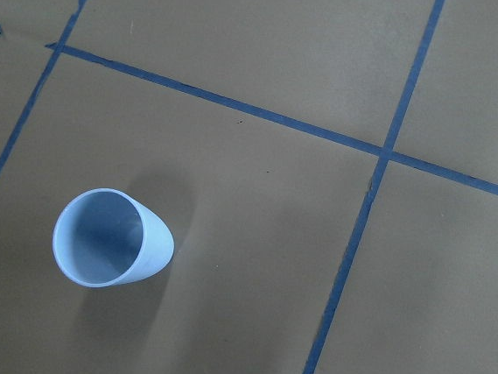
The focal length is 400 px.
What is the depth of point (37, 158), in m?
0.45
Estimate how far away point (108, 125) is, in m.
0.46
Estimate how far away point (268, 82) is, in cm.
45.0
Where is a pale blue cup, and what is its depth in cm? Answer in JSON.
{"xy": [111, 241], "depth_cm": 41.0}
